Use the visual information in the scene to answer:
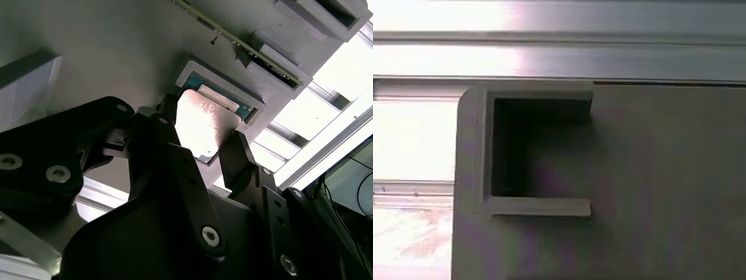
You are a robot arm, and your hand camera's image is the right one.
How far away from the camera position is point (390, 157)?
182 millimetres

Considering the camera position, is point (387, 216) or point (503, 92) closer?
point (503, 92)

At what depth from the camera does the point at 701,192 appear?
6.75 inches

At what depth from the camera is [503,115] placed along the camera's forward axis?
6.00 inches

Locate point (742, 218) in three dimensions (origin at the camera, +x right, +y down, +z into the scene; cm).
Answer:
(6.5, 2.8, 17.0)

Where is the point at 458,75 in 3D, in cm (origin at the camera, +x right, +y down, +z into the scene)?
(-3.8, -2.5, 18.7)

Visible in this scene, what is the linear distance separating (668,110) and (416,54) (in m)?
0.098

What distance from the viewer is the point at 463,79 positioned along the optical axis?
0.187 meters

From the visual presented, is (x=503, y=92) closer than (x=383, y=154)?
Yes

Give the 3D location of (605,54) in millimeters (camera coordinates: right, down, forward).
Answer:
(17, -32, 187)

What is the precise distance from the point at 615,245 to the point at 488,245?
45 millimetres

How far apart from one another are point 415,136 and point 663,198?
3.74 inches

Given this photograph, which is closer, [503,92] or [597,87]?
[503,92]

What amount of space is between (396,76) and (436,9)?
0.030 metres

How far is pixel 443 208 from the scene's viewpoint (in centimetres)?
18.0

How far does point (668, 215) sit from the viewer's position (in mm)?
171

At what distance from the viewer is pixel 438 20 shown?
0.191 meters

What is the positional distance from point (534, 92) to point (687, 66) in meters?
0.073

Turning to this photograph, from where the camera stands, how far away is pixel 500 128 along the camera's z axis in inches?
5.77

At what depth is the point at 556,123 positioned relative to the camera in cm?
17.2

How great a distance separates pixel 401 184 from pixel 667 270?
104 millimetres
